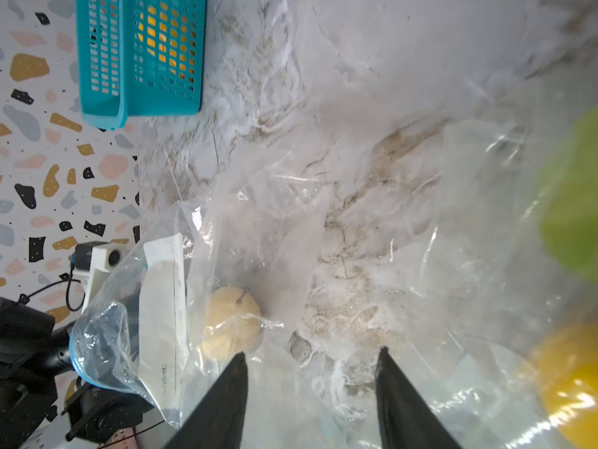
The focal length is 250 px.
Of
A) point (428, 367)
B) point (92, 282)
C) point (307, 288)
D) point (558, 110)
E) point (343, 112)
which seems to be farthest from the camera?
point (92, 282)

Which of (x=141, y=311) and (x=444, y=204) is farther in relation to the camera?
(x=141, y=311)

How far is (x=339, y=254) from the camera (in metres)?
0.23

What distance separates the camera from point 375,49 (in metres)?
0.19

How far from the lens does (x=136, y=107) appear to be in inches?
12.10

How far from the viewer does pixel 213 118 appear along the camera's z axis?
14.15 inches

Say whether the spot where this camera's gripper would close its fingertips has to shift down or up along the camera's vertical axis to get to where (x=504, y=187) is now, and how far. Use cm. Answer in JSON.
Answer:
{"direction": "up", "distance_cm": 7.1}

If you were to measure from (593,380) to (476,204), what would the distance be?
0.10 metres

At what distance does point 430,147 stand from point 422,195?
0.103 feet

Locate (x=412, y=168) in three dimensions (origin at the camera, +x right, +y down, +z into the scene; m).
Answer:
(0.084, -0.038, 0.180)

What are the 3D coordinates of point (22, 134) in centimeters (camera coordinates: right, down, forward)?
(-54.5, -16.7, 52.5)

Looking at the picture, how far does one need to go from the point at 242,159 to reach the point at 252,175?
0.03m

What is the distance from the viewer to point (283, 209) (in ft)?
0.91

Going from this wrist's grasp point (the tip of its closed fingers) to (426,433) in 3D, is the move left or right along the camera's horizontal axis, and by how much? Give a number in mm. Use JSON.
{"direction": "right", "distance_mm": 25}

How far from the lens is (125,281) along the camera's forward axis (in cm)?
30.5

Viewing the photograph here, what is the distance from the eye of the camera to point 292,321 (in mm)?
278

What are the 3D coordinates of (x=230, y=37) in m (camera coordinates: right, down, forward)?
(-0.085, -0.218, 0.318)

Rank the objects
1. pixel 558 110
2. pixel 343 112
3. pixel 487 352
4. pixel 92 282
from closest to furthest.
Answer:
pixel 558 110 → pixel 487 352 → pixel 343 112 → pixel 92 282

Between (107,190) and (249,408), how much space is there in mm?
590

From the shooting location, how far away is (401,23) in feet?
0.58

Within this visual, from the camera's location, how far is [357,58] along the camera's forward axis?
7.98 inches

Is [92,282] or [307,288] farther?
[92,282]

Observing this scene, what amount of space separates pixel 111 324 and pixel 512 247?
1.234 feet

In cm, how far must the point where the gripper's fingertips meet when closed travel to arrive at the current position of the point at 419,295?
12.1

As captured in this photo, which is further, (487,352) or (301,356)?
(301,356)

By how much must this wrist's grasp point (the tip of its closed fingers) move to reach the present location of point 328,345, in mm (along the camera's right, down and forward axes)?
(24, 61, 151)

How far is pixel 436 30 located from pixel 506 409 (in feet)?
0.76
